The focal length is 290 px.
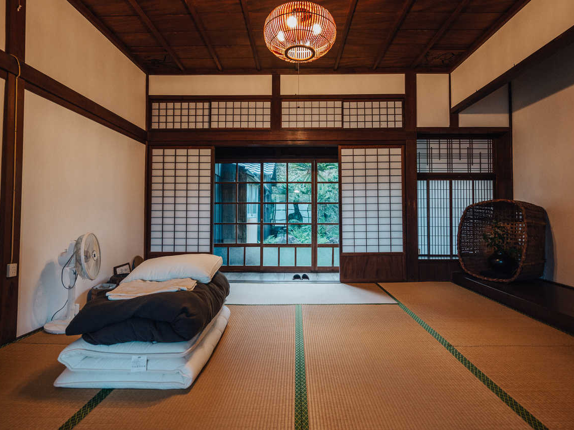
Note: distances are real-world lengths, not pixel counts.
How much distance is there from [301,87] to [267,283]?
10.1 ft

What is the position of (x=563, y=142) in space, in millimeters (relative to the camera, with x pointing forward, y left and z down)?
(3356, -3363, -880)

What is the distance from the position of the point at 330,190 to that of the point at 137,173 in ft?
10.4

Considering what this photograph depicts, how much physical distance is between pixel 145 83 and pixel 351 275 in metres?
4.37

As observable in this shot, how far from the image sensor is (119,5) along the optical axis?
3.16 meters

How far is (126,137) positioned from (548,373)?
196 inches

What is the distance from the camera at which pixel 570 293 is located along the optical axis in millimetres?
3054

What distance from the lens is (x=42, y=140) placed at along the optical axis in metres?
2.70

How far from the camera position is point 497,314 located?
284cm

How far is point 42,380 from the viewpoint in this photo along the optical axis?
1841 mm

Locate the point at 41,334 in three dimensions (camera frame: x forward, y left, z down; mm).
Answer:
(2579, 2085, 1024)

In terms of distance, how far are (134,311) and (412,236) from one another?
3831 millimetres

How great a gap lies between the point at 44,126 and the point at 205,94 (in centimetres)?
237

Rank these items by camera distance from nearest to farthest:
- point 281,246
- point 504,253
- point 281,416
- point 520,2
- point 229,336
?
point 281,416 → point 229,336 → point 520,2 → point 504,253 → point 281,246

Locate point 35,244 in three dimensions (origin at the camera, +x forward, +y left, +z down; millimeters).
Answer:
(2628, 2180, 253)

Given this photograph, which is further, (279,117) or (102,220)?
(279,117)

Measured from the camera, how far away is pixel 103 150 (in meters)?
3.56

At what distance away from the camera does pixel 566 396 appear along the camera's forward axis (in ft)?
5.06

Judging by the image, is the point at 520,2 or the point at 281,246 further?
the point at 281,246

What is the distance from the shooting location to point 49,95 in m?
2.79

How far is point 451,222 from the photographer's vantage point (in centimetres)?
450

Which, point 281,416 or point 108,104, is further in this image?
point 108,104

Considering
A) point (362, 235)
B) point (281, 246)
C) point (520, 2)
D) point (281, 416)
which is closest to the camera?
point (281, 416)
